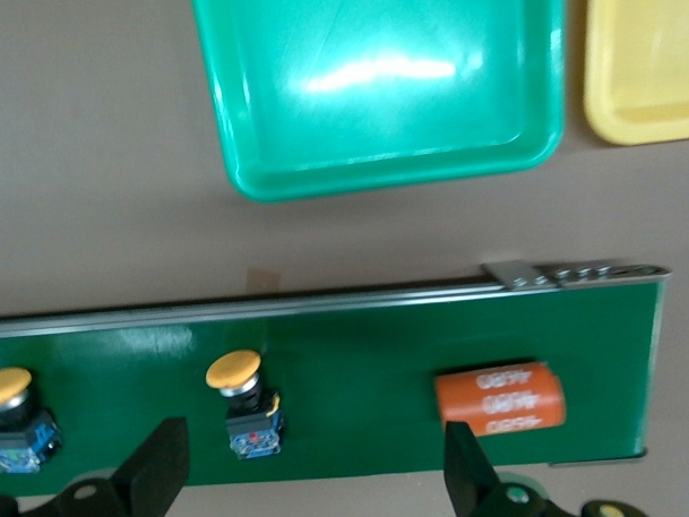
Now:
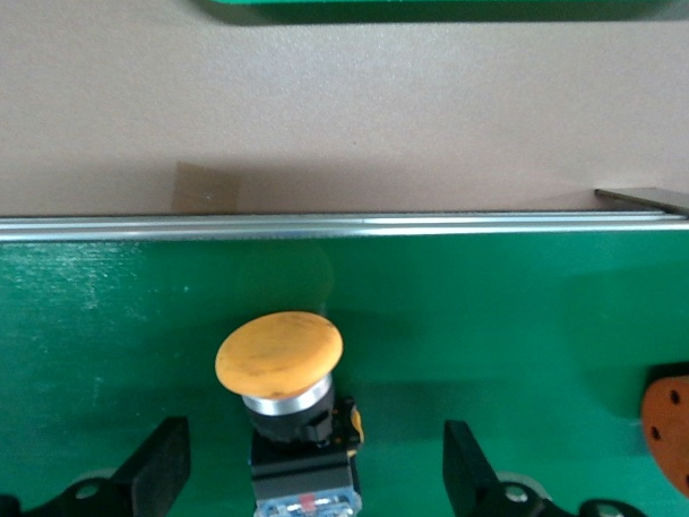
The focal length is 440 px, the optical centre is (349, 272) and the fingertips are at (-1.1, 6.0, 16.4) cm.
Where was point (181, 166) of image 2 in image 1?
[249, 270]
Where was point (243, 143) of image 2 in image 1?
[283, 255]
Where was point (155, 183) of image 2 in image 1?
[236, 279]
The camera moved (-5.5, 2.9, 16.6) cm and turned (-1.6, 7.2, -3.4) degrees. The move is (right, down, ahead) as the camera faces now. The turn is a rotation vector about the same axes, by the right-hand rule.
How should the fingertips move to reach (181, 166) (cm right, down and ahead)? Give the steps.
In image 1: (249, 270)
Lens distortion: small
Corrected for the turn = (249, 270) rotated by (1.6, -7.2, 3.4) degrees = (189, 250)
Disparity in y = 250 - 166 = 84 px
Pixels from centre = 250 - 272 = -22 px
Depth = (focal length * move down - pixels from centre * move ahead) / disparity = (440 * 2.9 - (-22) * 16.6) / 84 = (1276 - (-365.2)) / 84 = 1641.2 / 84 = 19.5 cm
Right of the camera = (x - centre x) * depth / focal length = (181 - 349) * 19.5 / 440 = -7.4 cm
Down from the camera = (y - centre y) * depth / focal length = (166 - 272) * 19.5 / 440 = -4.7 cm
Offset = (right, down, depth) - fingertips = (-7.4, -4.7, 19.5) - (-1.1, 6.0, 16.4) = (-6.3, -10.7, 3.1) cm
Would closing now pinch that exact spot? no
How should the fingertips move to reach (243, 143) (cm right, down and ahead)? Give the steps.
In image 1: (283, 255)
Lens distortion: small
Corrected for the turn = (283, 255) rotated by (1.6, -7.2, 3.4) degrees = (226, 236)
Disparity in y = 236 - 143 = 93 px
Pixels from centre = 236 - 272 = -36 px
Depth = (focal length * move down - pixels from centre * move ahead) / disparity = (440 * 2.9 - (-36) * 16.6) / 93 = (1276 - (-597.6)) / 93 = 1873.6 / 93 = 20.1 cm
Right of the camera = (x - centre x) * depth / focal length = (243 - 349) * 20.1 / 440 = -4.8 cm
Down from the camera = (y - centre y) * depth / focal length = (143 - 272) * 20.1 / 440 = -5.9 cm
Offset = (right, down, depth) - fingertips = (-4.8, -5.9, 20.1) - (-1.1, 6.0, 16.4) = (-3.7, -11.9, 3.7) cm
Would closing now pinch that exact spot? no
